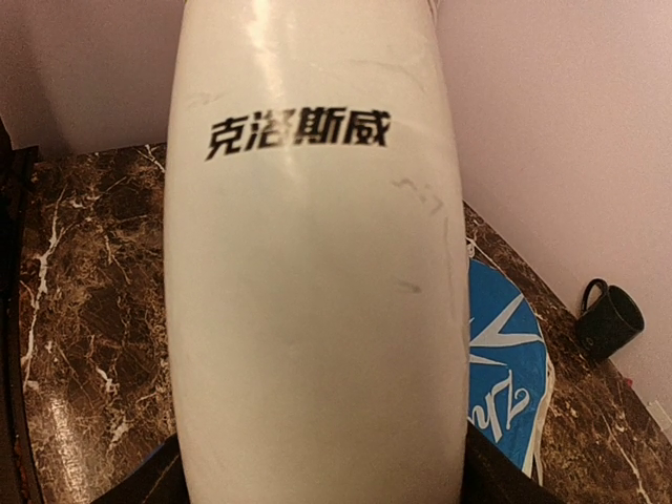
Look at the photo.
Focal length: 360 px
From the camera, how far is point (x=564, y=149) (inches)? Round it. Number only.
19
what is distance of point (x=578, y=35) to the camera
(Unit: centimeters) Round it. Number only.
41
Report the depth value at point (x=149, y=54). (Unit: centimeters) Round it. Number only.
46
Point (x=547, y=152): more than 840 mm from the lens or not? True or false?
false
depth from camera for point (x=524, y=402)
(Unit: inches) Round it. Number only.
13
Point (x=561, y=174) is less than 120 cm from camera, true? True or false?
true
